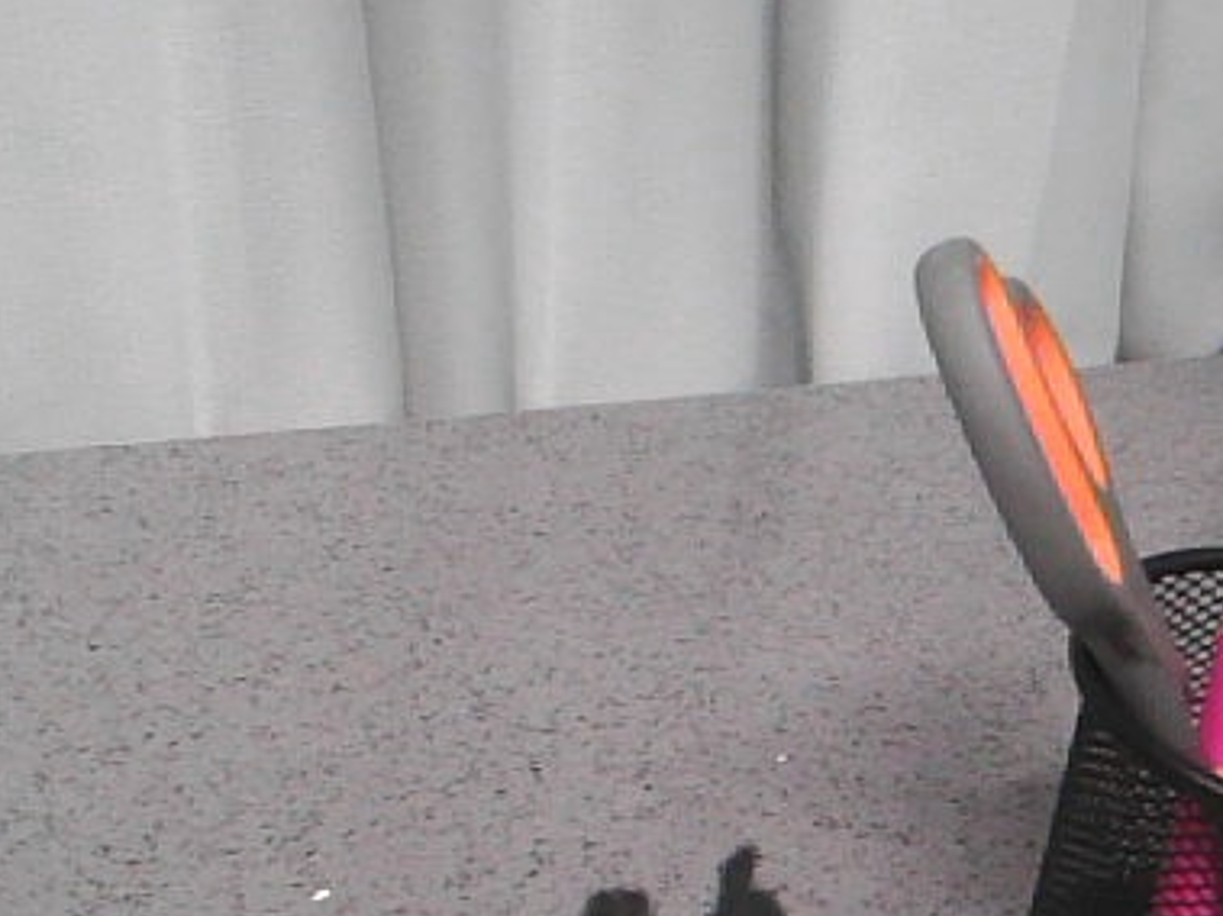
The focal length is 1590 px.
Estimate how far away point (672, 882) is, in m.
0.38
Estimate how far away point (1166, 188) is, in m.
0.64
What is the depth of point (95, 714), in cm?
41.4
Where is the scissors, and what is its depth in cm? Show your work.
Position in the image: (1001, 359)
Endpoints: (953, 242), (1163, 741)
Span in pixels = √((1163 − 953)² + (741 − 242)²) = 541 px
Physical span ≈ 9.7 cm
Depth = focal length × physical span ÷ span in pixels = 1590 × 9.7 ÷ 541 = 28.5 cm
